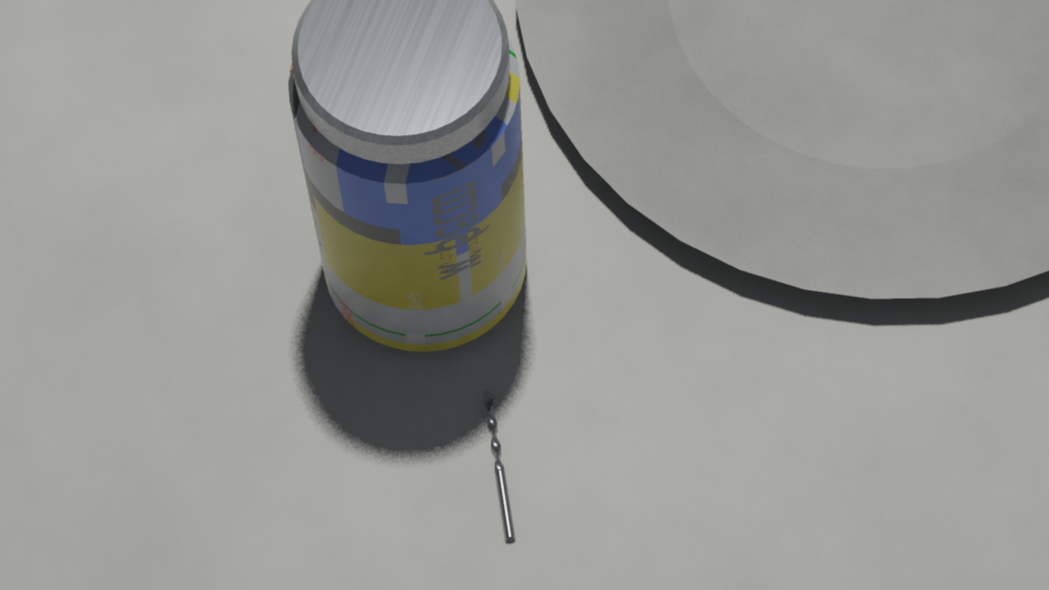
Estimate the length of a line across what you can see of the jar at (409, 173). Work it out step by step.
Physical size ≈ 6.6 cm
Edge pixels: (305, 178), (523, 169)
Apparent size = √((523 − 305)² + (178 − 169)²) = 218 px
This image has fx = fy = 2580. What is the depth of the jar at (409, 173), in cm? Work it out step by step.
Distance from the camera = focal length × physical size ÷ apparent size = 2580 × 6.6 ÷ 218 = 78.1 cm
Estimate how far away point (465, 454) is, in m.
0.84
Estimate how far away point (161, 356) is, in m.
0.85
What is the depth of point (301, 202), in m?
0.88
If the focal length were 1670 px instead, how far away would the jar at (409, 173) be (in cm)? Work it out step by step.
Distance from the camera = focal length × physical size ÷ apparent size = 1670 × 6.6 ÷ 218 = 50.6 cm
